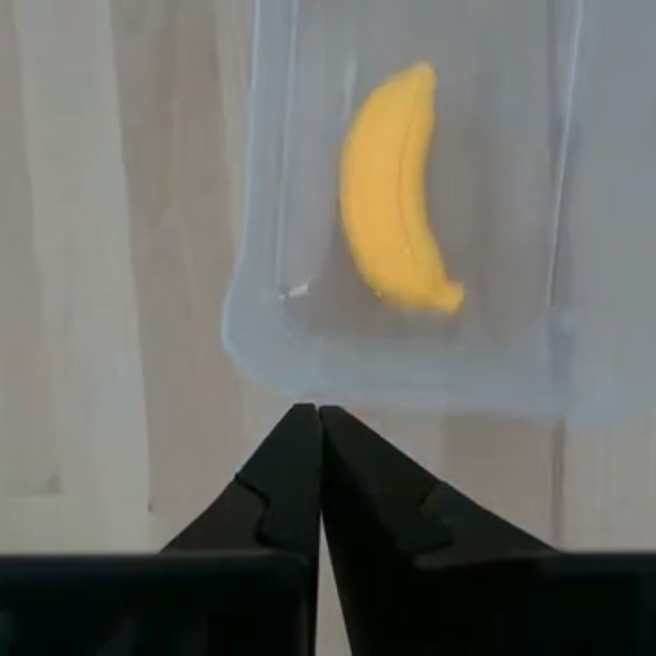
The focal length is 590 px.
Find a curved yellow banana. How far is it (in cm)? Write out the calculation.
Location: (387, 143)
Edges: (381, 86), (409, 306)
Size in pixels = sqrt((409 - 381)^2 + (306 - 86)^2) = 222 px
Real size ≈ 8.3 cm
Depth = focal length * real size / size in pixels = 590 * 8.3 / 222 = 22.1 cm
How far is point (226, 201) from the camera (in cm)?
26.1
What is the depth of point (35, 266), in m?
0.275
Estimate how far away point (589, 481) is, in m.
0.256
